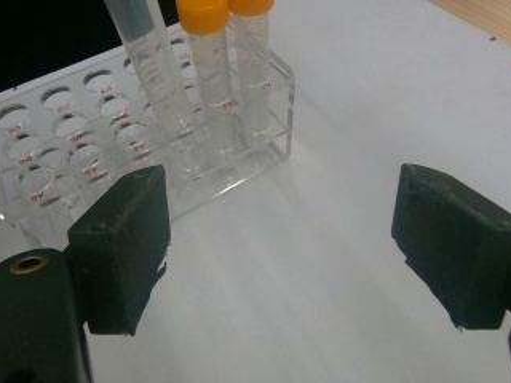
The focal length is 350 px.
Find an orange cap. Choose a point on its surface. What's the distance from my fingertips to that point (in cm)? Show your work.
Where the fingertips would meet: pixel (284, 211), depth ~ 11.2 cm
Orange cap: pixel (198, 21), depth ~ 13.7 cm
Forward = object depth - fingertip depth = 13.7 - 11.2 = 2.5 cm
Right of the fingertips ~ -3.2 cm
Down from the fingertips ~ -7.4 cm
Total distance = sqrt(forward**2 + right**2 + down**2) = sqrt(2.5**2 + (-3.2)**2 + (-7.4)**2) = 8.4 cm
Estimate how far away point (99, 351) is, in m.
0.179
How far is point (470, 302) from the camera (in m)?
0.074
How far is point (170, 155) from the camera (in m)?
0.185
